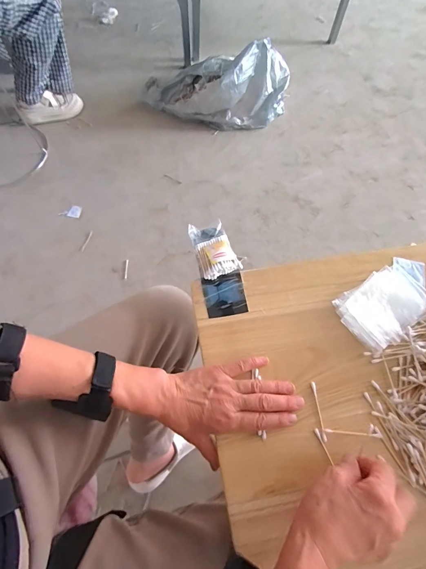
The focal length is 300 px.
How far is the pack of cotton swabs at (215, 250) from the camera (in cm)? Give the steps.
Opposite edges: (192, 225), (208, 280)
True size: about 9.6 cm
Size in pixels = sqrt((208 - 192)^2 + (280 - 225)^2) = 57 px
Depth = focal length * true size / size in pixels = 300 * 9.6 / 57 = 50.5 cm
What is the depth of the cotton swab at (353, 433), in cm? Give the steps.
Opposite edges: (324, 429), (381, 435)
True size: about 7.3 cm
Size in pixels = sqrt((381 - 324)^2 + (435 - 429)^2) = 57 px
Depth = focal length * true size / size in pixels = 300 * 7.3 / 57 = 38.4 cm
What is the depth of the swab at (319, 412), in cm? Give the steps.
Opposite edges: (312, 381), (325, 442)
True size: about 8.0 cm
Size in pixels = sqrt((325 - 312)^2 + (442 - 381)^2) = 62 px
Depth = focal length * true size / size in pixels = 300 * 8.0 / 62 = 38.7 cm
